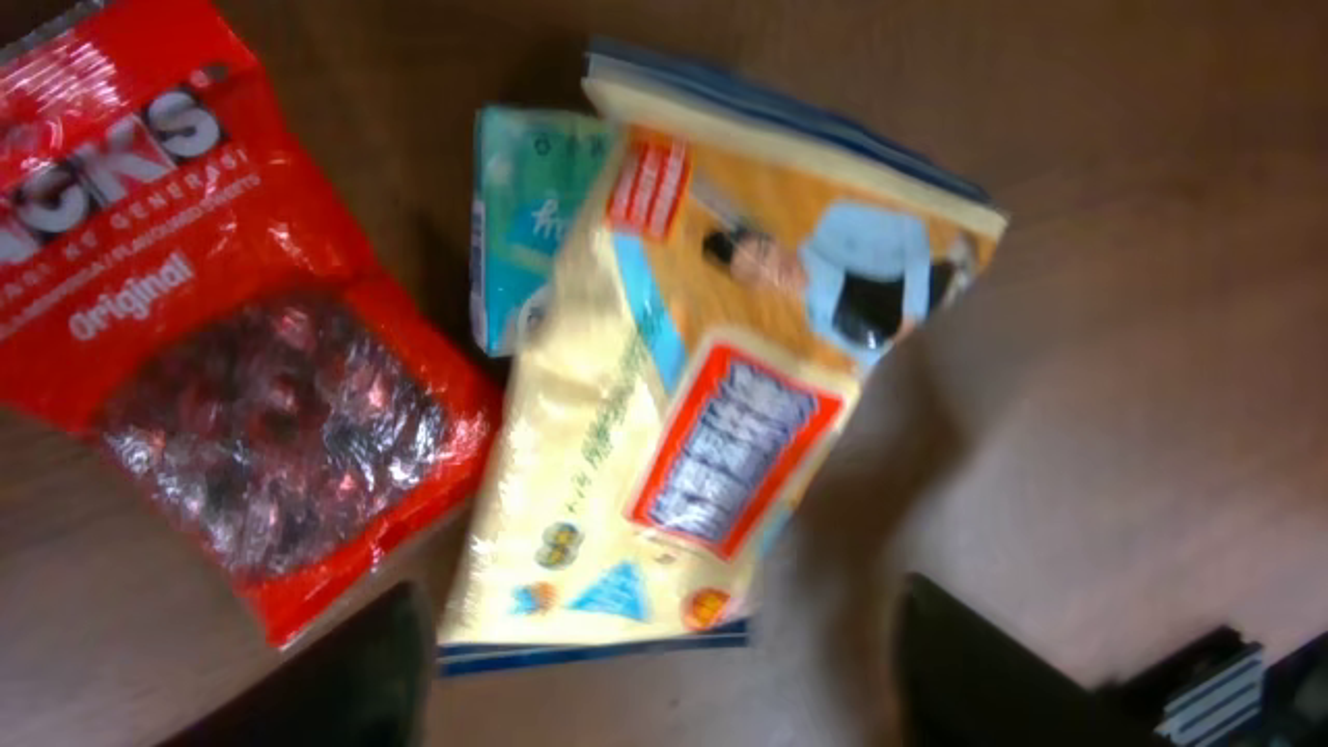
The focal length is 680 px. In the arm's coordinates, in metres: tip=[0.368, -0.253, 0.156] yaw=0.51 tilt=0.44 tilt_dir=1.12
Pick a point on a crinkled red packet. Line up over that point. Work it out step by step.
Crinkled red packet: at (218, 343)
Where the gripper would land: (510, 391)
Error right in the picture: about -0.080 m
Error up in the picture: about 0.022 m
Picture right, in the arm's axes = (cos(yaw), sin(yaw)) = (cos(0.51), sin(0.51)) = (0.873, 0.488)
Picture up, in the arm's axes = (-sin(yaw), cos(yaw)) = (-0.488, 0.873)
Move = error right * picture right + error up * picture up = -0.080 * (0.873, 0.488) + 0.022 * (-0.488, 0.873) = (-0.081, -0.020) m
Target = tip + move = (0.368, -0.253) + (-0.081, -0.020) = (0.287, -0.273) m
Distance to move = sqrt((-0.081)^2 + (-0.020)^2) = 0.083 m
Lined up before moving (within 0.02 m)? 0.083 >= 0.02, so no
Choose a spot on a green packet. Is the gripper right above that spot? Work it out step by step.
Green packet: at (542, 148)
Where the gripper would land: (510, 391)
Error right in the picture: about 0.011 m
Error up in the picture: about 0.077 m
Picture right, in the arm's axes = (cos(yaw), sin(yaw)) = (cos(0.51), sin(0.51)) = (0.873, 0.488)
Picture up, in the arm's axes = (-sin(yaw), cos(yaw)) = (-0.488, 0.873)
Move = error right * picture right + error up * picture up = 0.011 * (0.873, 0.488) + 0.077 * (-0.488, 0.873) = (-0.028, 0.073) m
Target = tip + move = (0.368, -0.253) + (-0.028, 0.073) = (0.340, -0.180) m
Distance to move = sqrt((-0.028)^2 + 0.073^2) = 0.078 m
Lined up (within 0.02 m)? 0.078 >= 0.02, so no
